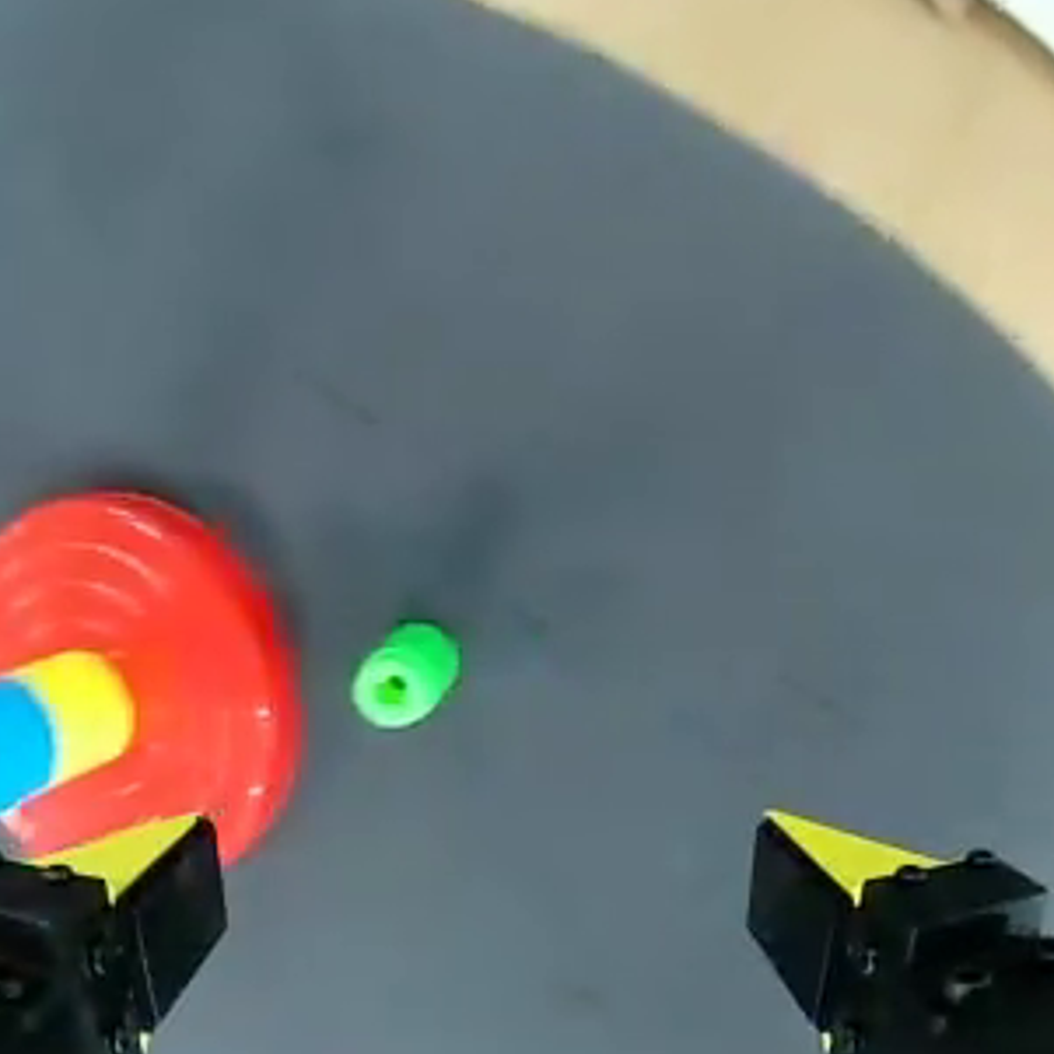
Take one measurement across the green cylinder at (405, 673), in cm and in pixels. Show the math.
Actual size ≈ 2.7 cm
Edge pixels: (377, 645), (439, 707)
Size in the image = √((439 − 377)² + (707 − 645)²) = 88 px
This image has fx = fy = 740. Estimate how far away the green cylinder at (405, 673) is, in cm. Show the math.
Distance from the camera = focal length × actual size / size in the image = 740 × 2.7 / 88 = 22.7 cm
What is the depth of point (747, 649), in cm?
27.0
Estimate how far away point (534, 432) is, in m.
0.27
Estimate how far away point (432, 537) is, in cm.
27.4
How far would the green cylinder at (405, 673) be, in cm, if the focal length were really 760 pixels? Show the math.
Distance from the camera = focal length × actual size / size in the image = 760 × 2.7 / 88 = 23.3 cm
